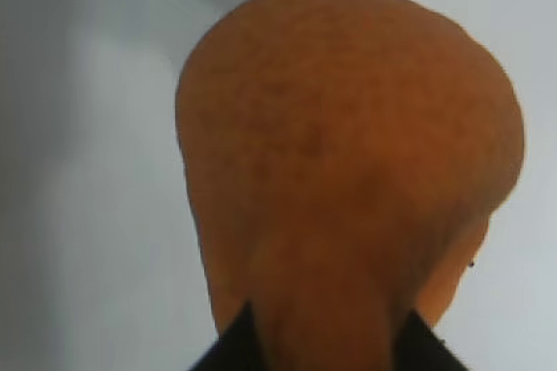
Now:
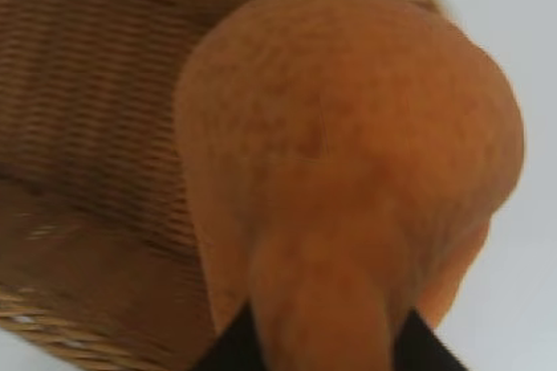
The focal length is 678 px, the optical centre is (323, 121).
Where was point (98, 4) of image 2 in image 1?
out of view
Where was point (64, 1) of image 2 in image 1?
out of view
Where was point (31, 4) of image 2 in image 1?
out of view
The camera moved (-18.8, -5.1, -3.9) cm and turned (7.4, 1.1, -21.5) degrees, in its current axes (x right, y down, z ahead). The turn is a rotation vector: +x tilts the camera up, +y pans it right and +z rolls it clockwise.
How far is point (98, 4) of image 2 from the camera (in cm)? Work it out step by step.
In image 1: out of view, so can't triangulate
Estimated depth ≈ 32.7 cm
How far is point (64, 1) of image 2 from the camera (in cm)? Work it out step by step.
In image 1: out of view, so can't triangulate
Estimated depth ≈ 32.9 cm
